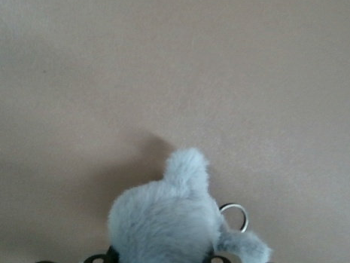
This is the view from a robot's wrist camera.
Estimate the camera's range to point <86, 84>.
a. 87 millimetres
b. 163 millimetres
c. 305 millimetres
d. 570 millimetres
b
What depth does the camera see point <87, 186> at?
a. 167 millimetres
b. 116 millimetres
a
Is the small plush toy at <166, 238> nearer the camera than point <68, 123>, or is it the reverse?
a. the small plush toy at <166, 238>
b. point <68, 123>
a
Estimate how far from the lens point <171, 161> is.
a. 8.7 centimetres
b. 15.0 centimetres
b
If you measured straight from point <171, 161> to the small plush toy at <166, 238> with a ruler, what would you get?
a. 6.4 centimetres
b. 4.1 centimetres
b
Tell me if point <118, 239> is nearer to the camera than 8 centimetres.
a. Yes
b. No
b
